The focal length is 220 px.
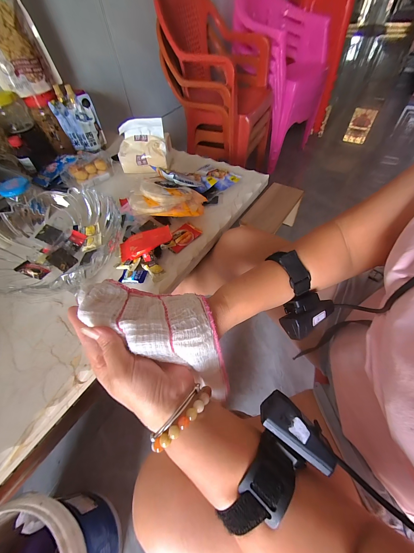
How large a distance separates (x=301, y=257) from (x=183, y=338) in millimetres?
179

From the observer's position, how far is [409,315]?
0.170m

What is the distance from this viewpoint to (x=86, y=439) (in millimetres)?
618

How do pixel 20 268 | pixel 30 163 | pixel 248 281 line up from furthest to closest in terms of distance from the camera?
pixel 30 163
pixel 20 268
pixel 248 281

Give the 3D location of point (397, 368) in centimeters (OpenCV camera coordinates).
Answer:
(14.1, 6.8, 16.2)

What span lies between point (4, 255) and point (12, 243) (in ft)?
0.104

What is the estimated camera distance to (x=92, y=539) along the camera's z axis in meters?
0.420

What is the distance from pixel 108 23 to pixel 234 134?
57.3 centimetres

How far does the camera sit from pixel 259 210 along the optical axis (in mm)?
865

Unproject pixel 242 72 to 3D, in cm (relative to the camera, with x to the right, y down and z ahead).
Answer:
(17.4, -99.5, 106.1)

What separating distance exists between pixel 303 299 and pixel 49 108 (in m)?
0.821

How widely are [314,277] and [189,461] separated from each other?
0.785 feet

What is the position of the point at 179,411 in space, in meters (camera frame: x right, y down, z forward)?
(-0.024, 0.121, 0.195)

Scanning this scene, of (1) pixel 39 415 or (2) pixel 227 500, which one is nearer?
(2) pixel 227 500

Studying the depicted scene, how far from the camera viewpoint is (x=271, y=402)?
21.7cm

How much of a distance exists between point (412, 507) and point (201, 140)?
1193mm

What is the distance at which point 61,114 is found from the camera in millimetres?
617

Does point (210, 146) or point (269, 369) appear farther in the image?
point (210, 146)

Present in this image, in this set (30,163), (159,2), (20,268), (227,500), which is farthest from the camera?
(159,2)

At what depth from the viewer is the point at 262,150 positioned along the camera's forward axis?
1.298 metres

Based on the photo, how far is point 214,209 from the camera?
1.659 feet

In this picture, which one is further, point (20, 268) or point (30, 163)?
point (30, 163)

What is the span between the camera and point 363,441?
0.245 meters
